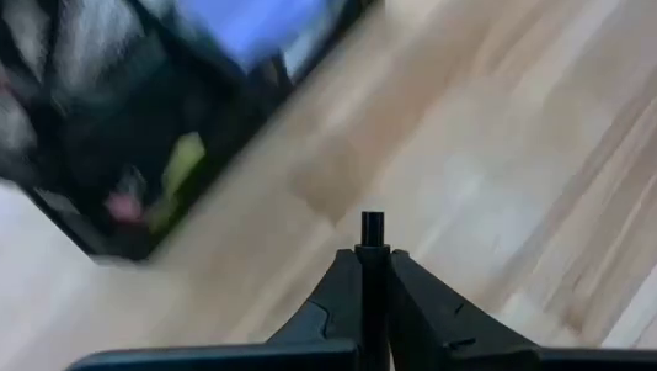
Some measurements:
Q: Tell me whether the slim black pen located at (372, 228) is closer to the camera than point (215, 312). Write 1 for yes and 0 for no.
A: 1
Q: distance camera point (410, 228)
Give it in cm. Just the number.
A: 19.4
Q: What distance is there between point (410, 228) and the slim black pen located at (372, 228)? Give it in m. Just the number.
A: 0.090
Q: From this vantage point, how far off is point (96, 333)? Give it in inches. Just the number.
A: 8.0
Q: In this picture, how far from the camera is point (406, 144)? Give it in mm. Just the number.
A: 205
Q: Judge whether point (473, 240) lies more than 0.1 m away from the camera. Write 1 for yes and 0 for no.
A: 1
